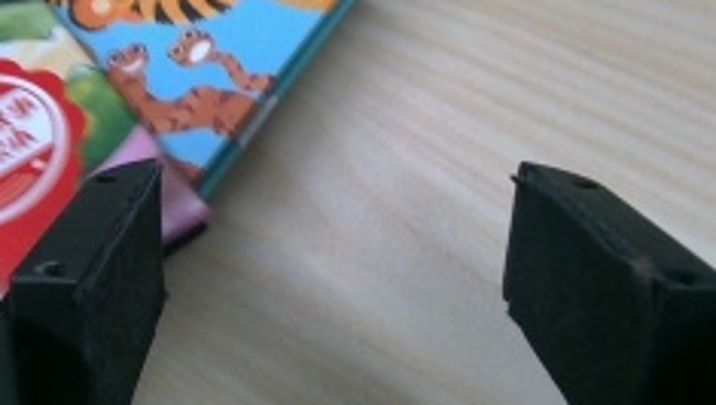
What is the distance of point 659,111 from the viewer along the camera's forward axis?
172 millimetres

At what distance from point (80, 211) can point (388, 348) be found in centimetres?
7.8

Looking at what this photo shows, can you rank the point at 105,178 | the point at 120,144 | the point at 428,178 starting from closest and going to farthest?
the point at 105,178
the point at 120,144
the point at 428,178

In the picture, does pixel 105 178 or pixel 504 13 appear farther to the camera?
pixel 504 13

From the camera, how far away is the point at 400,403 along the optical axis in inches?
5.30

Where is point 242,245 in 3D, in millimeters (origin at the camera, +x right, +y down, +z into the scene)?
(-26, 9, 146)

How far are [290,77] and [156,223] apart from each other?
57 millimetres

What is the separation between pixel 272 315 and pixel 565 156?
0.079 m

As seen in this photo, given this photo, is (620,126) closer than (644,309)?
No

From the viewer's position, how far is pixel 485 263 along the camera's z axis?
0.491 ft

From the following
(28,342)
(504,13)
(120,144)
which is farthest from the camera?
(504,13)

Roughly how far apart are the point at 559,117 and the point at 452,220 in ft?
0.133

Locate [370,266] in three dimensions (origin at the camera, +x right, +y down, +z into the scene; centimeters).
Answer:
(0.2, 1.4, 14.7)

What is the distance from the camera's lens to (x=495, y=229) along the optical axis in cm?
15.3

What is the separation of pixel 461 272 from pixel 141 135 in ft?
0.242

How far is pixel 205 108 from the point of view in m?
0.124

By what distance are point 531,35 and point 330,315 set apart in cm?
9.4

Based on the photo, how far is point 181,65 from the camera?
0.127 metres

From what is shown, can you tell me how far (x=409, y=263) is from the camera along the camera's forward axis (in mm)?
148

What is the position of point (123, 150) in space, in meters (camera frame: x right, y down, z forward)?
(-0.040, -0.009, 0.108)

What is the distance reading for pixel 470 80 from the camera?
171 mm

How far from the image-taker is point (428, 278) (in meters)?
0.147
